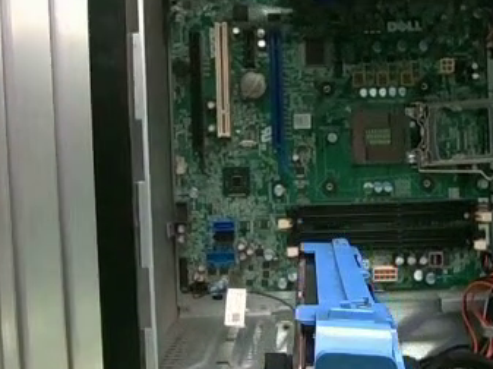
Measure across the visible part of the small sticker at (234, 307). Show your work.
Actual size ~ 2.4 cm
Opposite edges: (234, 325), (236, 288)
Size in the image = sqrt((236 - 234)**2 + (325 - 288)**2) = 37 px
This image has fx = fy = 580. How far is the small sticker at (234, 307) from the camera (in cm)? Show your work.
Distance from the camera = focal length * actual size / size in the image = 580 * 2.4 / 37 = 37.6 cm
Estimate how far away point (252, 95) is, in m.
0.439
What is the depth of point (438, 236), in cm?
44.3
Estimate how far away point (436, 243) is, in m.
0.443
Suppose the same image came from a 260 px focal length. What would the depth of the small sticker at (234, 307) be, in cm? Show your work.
Distance from the camera = focal length * actual size / size in the image = 260 * 2.4 / 37 = 16.9 cm
